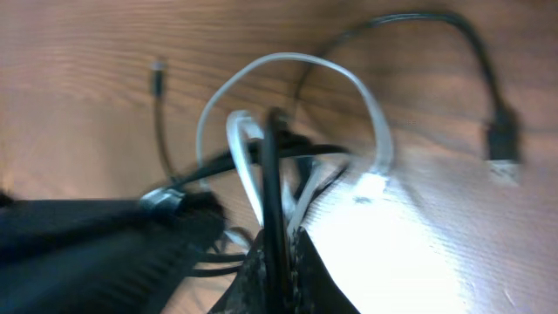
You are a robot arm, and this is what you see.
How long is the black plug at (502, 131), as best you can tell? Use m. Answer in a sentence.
Based on the photo, the length of the black plug at (502, 131) is estimated at 0.045 m.
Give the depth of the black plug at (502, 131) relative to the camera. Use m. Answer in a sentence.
Measured from the camera, the black plug at (502, 131) is 0.165 m away.
